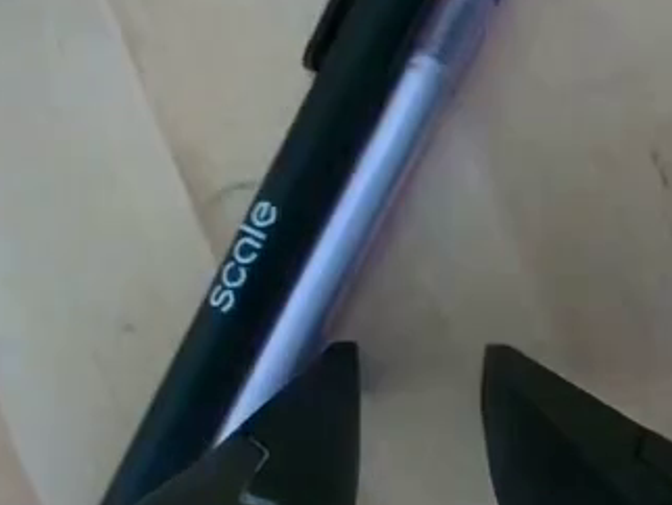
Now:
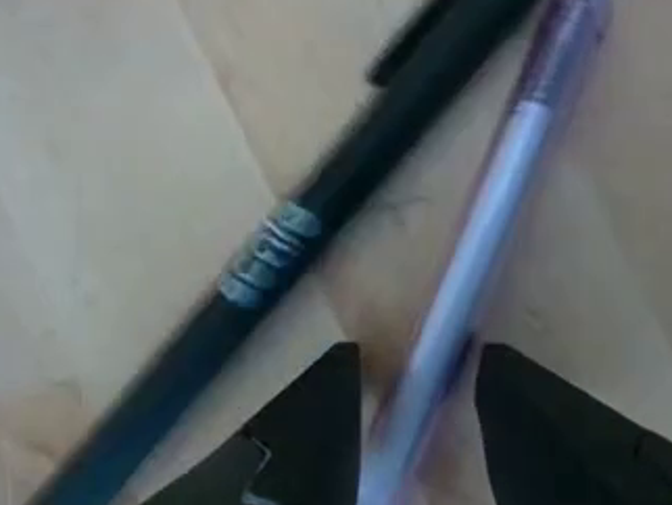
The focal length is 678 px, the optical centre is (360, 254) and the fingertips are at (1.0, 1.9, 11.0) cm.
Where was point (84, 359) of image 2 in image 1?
out of view
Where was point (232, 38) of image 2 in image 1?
[145, 10]
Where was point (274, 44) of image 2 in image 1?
[187, 18]
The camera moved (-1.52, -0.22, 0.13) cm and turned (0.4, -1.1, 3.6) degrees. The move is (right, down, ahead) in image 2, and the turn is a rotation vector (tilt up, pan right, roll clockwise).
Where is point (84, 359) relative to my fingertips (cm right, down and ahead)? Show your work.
Same point in image 1: out of view, so can't triangulate
Estimated depth: about 11.2 cm
Right of the camera = (x - centre x) * depth / focal length = (84 - 360) * 11.2 / 678 = -4.6 cm
Down from the camera = (y - centre y) * depth / focal length = (359 - 254) * 11.2 / 678 = 1.7 cm
Offset = (right, down, depth) - fingertips = (-4.6, 1.7, 11.2) - (1.0, 1.9, 11.0) = (-5.6, -0.2, 0.2) cm
Is that point where the fingertips would close? no
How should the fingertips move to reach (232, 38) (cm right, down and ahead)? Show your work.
Same point in image 1: (145, 10)
Lens distortion: small
Without the rotation = (145, 10) rotated by (-0.4, 1.1, -3.6) degrees = (145, 30)
Disparity in x = 145 - 232 = -87 px
Pixels from centre = 145 - 360 = -215 px
Depth = (focal length * move right - pixels from centre * move ahead) / disparity = (678 * (-1.52) - (-215) * 0.13) / (-87) = (-1030.56 - (-27.95)) / (-87) = -1002.61 / (-87) = 11.5 cm
Right of the camera = (x - centre x) * depth / focal length = (232 - 360) * 11.5 / 678 = -2.2 cm
Down from the camera = (y - centre y) * depth / focal length = (38 - 254) * 11.5 / 678 = -3.7 cm
Offset = (right, down, depth) - fingertips = (-2.2, -3.7, 11.5) - (1.0, 1.9, 11.0) = (-3.2, -5.6, 0.5) cm
Is that point where the fingertips would close? no
